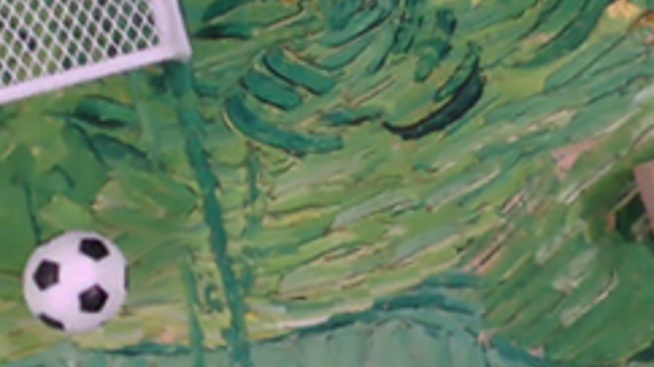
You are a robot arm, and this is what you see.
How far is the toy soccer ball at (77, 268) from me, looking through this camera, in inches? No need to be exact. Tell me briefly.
In this image, the depth of the toy soccer ball at (77, 268) is roughly 16 inches.
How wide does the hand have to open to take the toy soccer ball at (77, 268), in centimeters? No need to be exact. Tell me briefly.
The toy soccer ball at (77, 268) has a width of 3 centimeters.
